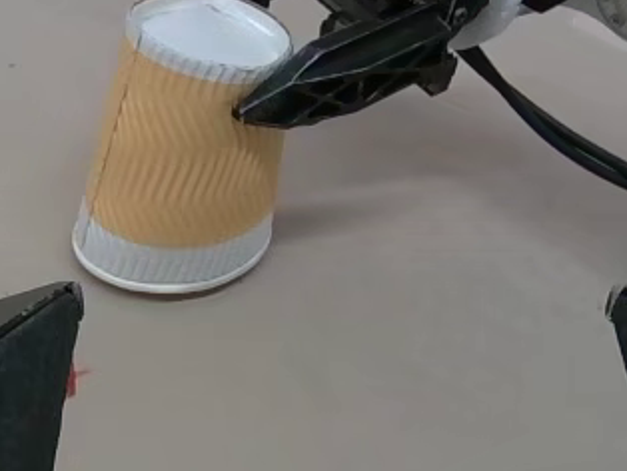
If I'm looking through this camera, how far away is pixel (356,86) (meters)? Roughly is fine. 0.25
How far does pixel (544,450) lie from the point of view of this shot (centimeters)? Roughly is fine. 27
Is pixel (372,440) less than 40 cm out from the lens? Yes
